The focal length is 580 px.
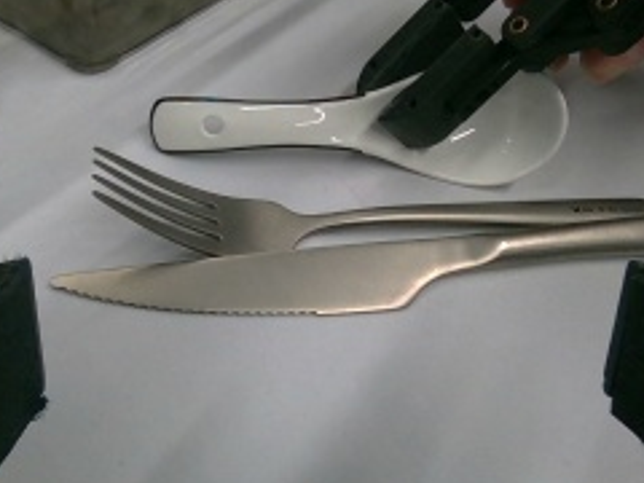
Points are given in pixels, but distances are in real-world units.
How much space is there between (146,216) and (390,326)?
0.074m

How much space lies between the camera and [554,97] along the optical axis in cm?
21.0

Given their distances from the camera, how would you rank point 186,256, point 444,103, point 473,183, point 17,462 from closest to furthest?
point 17,462, point 186,256, point 444,103, point 473,183

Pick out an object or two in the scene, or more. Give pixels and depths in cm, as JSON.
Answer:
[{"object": "steel fork", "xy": [293, 224], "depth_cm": 17.9}, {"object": "white ceramic spoon", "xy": [344, 127], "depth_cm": 19.8}, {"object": "steel knife", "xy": [374, 272], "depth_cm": 17.5}]

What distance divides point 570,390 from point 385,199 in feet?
0.257

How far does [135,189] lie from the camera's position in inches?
6.71

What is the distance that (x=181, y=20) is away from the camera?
0.747 ft

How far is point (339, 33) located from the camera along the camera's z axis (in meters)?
0.251

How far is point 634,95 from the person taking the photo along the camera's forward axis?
0.878 ft

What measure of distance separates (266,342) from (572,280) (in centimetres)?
10.2

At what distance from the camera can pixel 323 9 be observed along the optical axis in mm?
260

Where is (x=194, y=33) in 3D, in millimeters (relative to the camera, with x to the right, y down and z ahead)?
(-51, -83, 230)

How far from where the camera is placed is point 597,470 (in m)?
0.154

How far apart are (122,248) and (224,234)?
29mm

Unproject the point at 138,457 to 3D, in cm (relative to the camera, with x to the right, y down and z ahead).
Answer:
(-4.2, 4.9, 12.9)

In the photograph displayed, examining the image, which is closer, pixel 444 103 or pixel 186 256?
pixel 186 256

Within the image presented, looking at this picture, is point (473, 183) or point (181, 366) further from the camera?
point (473, 183)

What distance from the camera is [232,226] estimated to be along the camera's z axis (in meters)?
0.171
